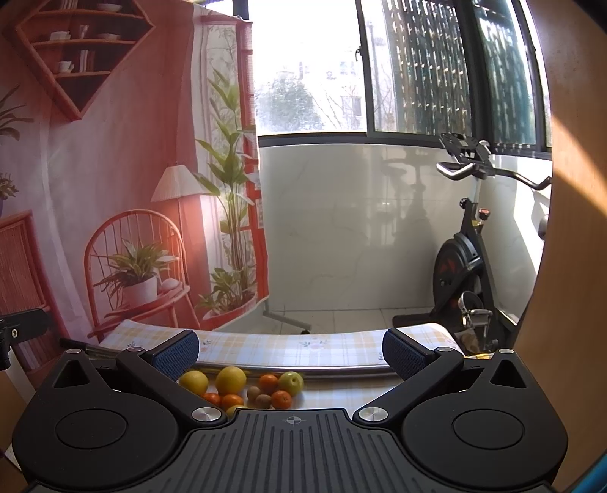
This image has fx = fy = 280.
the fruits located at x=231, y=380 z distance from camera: 0.48 metres.
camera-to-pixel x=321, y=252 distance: 1.59 metres.
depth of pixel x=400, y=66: 1.34 metres.
